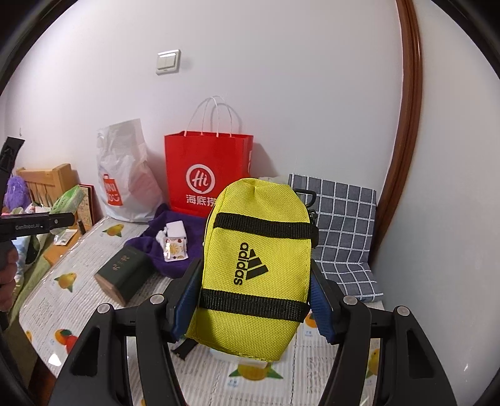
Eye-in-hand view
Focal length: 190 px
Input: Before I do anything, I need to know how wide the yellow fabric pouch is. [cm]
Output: 5.7
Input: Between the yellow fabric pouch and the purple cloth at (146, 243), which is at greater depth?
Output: purple cloth
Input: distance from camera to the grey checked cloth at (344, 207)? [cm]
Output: 46.6
